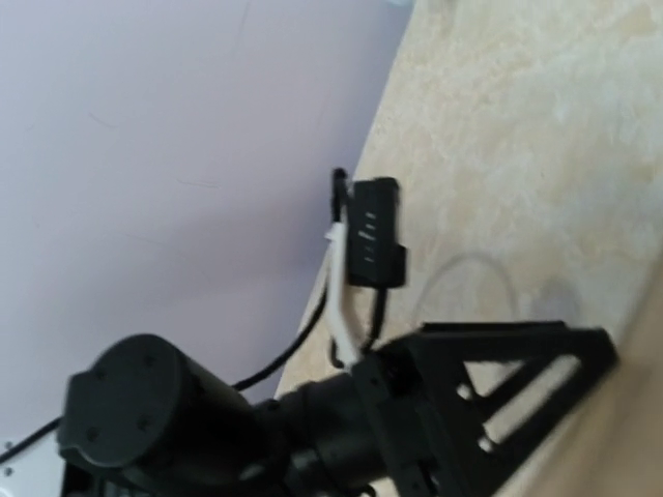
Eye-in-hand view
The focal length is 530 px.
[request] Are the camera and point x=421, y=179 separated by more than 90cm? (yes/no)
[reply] No.
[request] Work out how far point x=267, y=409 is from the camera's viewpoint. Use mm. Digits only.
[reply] 249
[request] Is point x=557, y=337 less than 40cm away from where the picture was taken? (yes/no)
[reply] Yes.
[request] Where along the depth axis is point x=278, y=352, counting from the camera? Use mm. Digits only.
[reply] 689
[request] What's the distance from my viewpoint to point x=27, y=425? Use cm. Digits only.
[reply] 59.0
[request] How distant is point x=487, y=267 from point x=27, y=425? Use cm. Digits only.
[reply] 57.4
